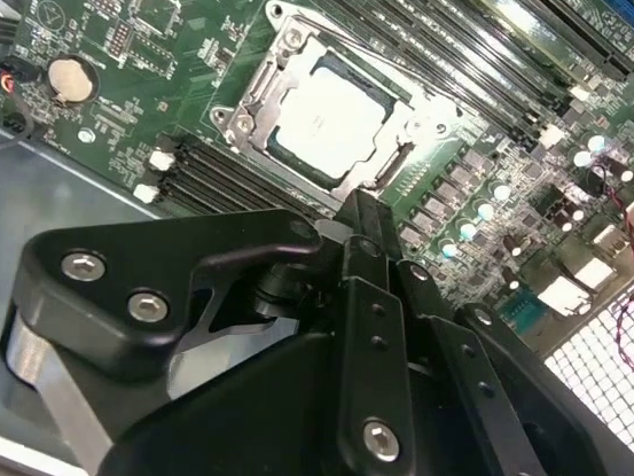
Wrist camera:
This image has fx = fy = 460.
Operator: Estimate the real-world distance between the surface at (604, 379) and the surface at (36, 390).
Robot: approximately 0.229 metres
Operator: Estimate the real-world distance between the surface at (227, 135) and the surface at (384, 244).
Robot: approximately 0.127 metres
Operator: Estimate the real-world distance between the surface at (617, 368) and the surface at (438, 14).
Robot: approximately 0.182 metres
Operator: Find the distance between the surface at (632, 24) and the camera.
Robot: approximately 0.197 metres
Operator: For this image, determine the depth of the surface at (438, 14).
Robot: approximately 0.200 metres
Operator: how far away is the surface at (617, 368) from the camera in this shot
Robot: approximately 0.204 metres
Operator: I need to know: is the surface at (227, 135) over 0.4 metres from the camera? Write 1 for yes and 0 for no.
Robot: 0
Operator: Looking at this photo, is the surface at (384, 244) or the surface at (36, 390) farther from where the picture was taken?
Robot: the surface at (384, 244)
